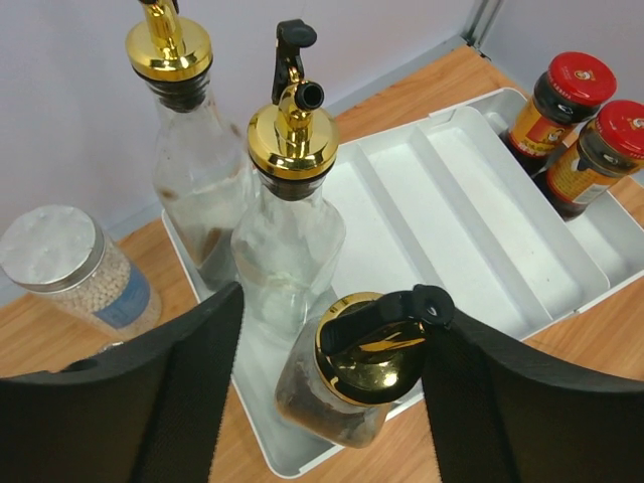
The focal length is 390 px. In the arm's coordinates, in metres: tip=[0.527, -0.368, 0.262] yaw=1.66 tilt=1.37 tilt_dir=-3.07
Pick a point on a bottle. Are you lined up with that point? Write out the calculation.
Bottle: pixel (202, 171)
Where the gripper would land if it went straight down: (307, 392)
Error right in the picture ≈ -0.067 m
Error up in the picture ≈ 0.086 m
Picture right, in the arm's axes = (cos(yaw), sin(yaw)) = (cos(1.66), sin(1.66)) = (-0.089, 0.996)
Picture up, in the arm's axes = (-sin(yaw), cos(yaw)) = (-0.996, -0.089)
Move = error right * picture right + error up * picture up = -0.067 * (-0.089, 0.996) + 0.086 * (-0.996, -0.089) = (-0.080, -0.074) m
New position = tip + move = (0.527, -0.368) + (-0.080, -0.074) = (0.447, -0.442) m
Length of the move = sqrt((-0.080)^2 + (-0.074)^2) = 0.109 m
Lined up (within 0.02 m)? 0.109 >= 0.02, so no
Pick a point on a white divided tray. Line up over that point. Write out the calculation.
White divided tray: pixel (439, 206)
Where the gripper would land if it went straight down: (307, 392)
Error right in the picture ≈ 0.147 m
Error up in the picture ≈ 0.205 m
Picture right, in the arm's axes = (cos(yaw), sin(yaw)) = (cos(1.66), sin(1.66)) = (-0.089, 0.996)
Picture up, in the arm's axes = (-sin(yaw), cos(yaw)) = (-0.996, -0.089)
Move = error right * picture right + error up * picture up = 0.147 * (-0.089, 0.996) + 0.205 * (-0.996, -0.089) = (-0.217, 0.128) m
New position = tip + move = (0.527, -0.368) + (-0.217, 0.128) = (0.310, -0.240) m
Length of the move = sqrt((-0.217)^2 + 0.128^2) = 0.252 m
Lined up already (within 0.02 m)? 0.252 >= 0.02, so no
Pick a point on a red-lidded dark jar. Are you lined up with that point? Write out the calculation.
Red-lidded dark jar: pixel (578, 83)
Where the gripper would land if it went straight down: (307, 392)
Error right in the picture ≈ 0.248 m
Error up in the picture ≈ 0.264 m
Picture right, in the arm's axes = (cos(yaw), sin(yaw)) = (cos(1.66), sin(1.66)) = (-0.089, 0.996)
Picture up, in the arm's axes = (-sin(yaw), cos(yaw)) = (-0.996, -0.089)
Move = error right * picture right + error up * picture up = 0.248 * (-0.089, 0.996) + 0.264 * (-0.996, -0.089) = (-0.285, 0.224) m
New position = tip + move = (0.527, -0.368) + (-0.285, 0.224) = (0.242, -0.144) m
Length of the move = sqrt((-0.285)^2 + 0.224^2) = 0.362 m
Lined up (within 0.02 m)? 0.362 >= 0.02, so no
